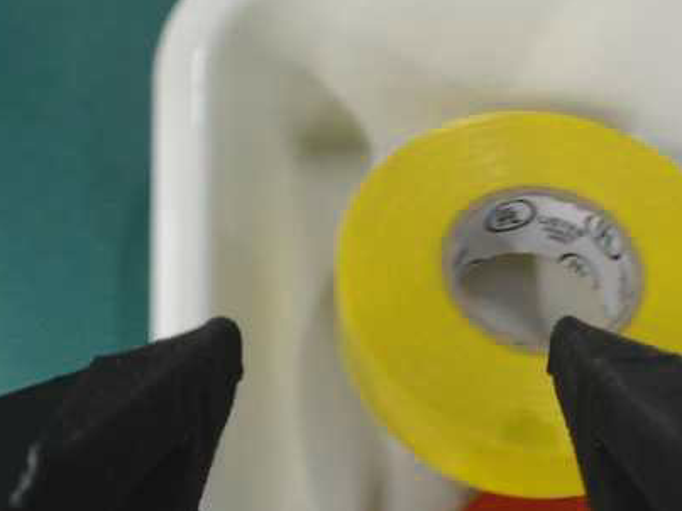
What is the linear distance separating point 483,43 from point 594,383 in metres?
0.104

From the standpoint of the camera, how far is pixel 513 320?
22.0cm

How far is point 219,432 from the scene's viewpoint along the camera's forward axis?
0.153 meters

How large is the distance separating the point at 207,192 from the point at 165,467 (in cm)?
6.3

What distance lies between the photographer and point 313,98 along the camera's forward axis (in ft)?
0.732

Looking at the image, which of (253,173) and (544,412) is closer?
(544,412)

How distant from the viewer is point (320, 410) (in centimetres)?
21.3

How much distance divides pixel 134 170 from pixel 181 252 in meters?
0.053

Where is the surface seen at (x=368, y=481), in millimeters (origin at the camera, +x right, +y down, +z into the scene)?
(5, 43, 210)

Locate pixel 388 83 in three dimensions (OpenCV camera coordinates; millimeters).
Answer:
(10, -35, 224)

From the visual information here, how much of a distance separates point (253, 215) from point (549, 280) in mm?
62

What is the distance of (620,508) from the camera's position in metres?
0.125

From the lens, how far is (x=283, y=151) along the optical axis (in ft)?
0.729

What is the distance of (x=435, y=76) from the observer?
8.76 inches

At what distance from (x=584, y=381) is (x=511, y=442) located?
0.161 feet

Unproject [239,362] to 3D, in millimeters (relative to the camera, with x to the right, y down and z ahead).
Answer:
(-15, 16, 164)

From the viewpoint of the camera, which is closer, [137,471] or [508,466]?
[137,471]

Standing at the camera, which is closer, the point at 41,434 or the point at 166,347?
the point at 41,434

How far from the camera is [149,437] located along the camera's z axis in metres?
0.120

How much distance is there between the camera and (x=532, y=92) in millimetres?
227

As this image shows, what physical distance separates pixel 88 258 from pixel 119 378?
0.345 feet

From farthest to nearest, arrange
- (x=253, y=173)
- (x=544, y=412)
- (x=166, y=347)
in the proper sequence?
(x=253, y=173) → (x=544, y=412) → (x=166, y=347)

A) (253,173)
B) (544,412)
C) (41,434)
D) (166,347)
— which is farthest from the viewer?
(253,173)
